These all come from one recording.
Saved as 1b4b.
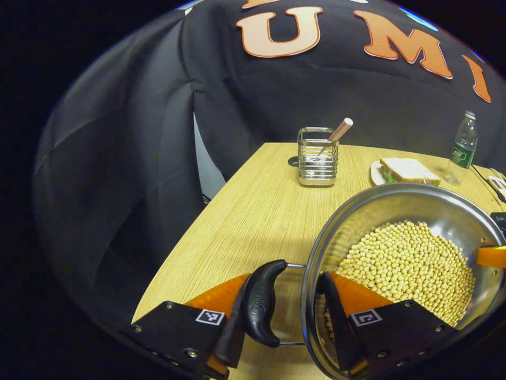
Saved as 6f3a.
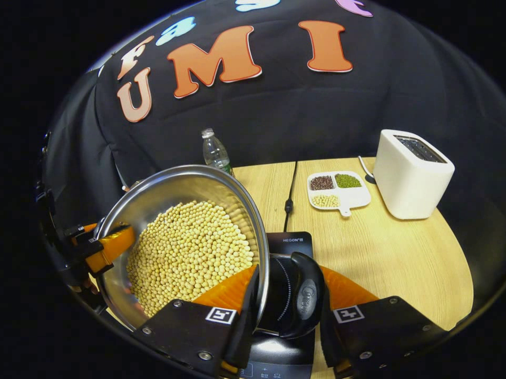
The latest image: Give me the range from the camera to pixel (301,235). about 279 millimeters
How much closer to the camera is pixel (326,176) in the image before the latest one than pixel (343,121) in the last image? 264 millimeters
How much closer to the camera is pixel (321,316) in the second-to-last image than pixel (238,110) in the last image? 501 millimeters
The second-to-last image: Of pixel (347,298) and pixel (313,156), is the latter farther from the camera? yes
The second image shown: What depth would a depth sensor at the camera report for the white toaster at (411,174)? about 211 millimeters
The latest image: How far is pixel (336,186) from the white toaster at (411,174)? about 223 millimeters
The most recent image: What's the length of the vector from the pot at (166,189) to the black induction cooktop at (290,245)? about 231 millimeters
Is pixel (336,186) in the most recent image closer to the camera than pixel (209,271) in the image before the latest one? no
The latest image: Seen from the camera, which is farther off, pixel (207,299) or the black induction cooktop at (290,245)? the black induction cooktop at (290,245)
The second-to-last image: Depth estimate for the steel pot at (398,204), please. about 141 millimeters
